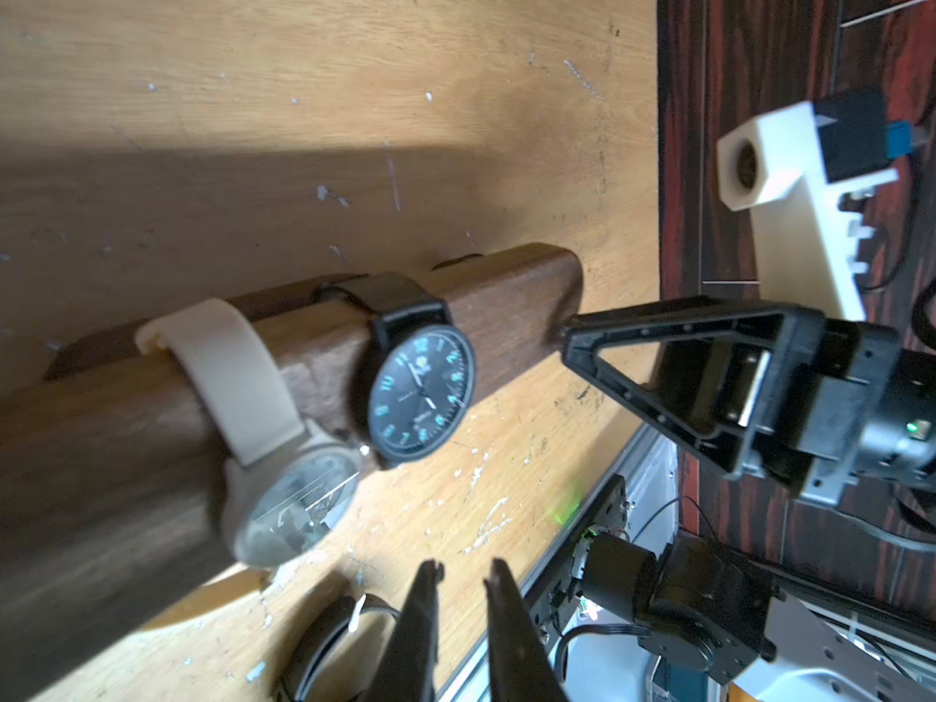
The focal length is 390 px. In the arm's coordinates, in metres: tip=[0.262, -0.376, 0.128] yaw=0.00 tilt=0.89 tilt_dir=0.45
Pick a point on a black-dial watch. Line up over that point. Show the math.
Black-dial watch: at (420, 364)
Going straight down, the gripper lands at: (261, 456)
Offset right in the picture ≈ 0.007 m
Offset up in the picture ≈ 0.046 m
Picture right, in the arm's axes = (cos(yaw), sin(yaw)) = (cos(0.00), sin(0.00)) = (1.000, 0.000)
Picture up, in the arm's axes = (-sin(yaw), cos(yaw)) = (0.000, 1.000)
Move = offset right × picture right + offset up × picture up = 0.007 × (1.000, 0.000) + 0.046 × (0.000, 1.000) = (0.007, 0.046) m
Goal = tip + move = (0.262, -0.376) + (0.007, 0.046) = (0.269, -0.330) m
Distance to move = √(0.007² + 0.046²) = 0.047 m
Already lined up (within 0.02 m)? 0.047 ≥ 0.02, so no
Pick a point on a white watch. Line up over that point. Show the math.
White watch: at (292, 469)
Going straight down, the gripper lands at: (261, 456)
Offset right in the picture ≈ -0.029 m, after correcting for the viewing angle (in raw pixels, the point is right of the landing spot)
Offset up in the picture ≈ 0.029 m, after correcting for the viewing angle (in raw pixels, the point is below the landing spot)
Picture right, in the arm's axes = (cos(yaw), sin(yaw)) = (cos(0.00), sin(0.00)) = (1.000, 0.000)
Picture up, in the arm's axes = (-sin(yaw), cos(yaw)) = (0.000, 1.000)
Move = offset right × picture right + offset up × picture up = -0.029 × (1.000, 0.000) + 0.029 × (0.000, 1.000) = (-0.029, 0.029) m
Goal = tip + move = (0.262, -0.376) + (-0.029, 0.029) = (0.233, -0.347) m
Distance to move = √((-0.029)² + 0.029²) = 0.041 m
Already lined up (within 0.02 m)? 0.041 ≥ 0.02, so no
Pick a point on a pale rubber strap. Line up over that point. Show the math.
Pale rubber strap: at (210, 337)
Going straight down, the gripper lands at: (261, 456)
Offset right in the picture ≈ -0.040 m
Offset up in the picture ≈ 0.055 m
Picture right, in the arm's axes = (cos(yaw), sin(yaw)) = (cos(0.00), sin(0.00)) = (1.000, 0.000)
Picture up, in the arm's axes = (-sin(yaw), cos(yaw)) = (0.000, 1.000)
Move = offset right × picture right + offset up × picture up = -0.040 × (1.000, 0.000) + 0.055 × (0.000, 1.000) = (-0.040, 0.055) m
Goal = tip + move = (0.262, -0.376) + (-0.040, 0.055) = (0.222, -0.321) m
Distance to move = √((-0.040)² + 0.055²) = 0.068 m
Already lined up (within 0.02 m)? 0.068 ≥ 0.02, so no
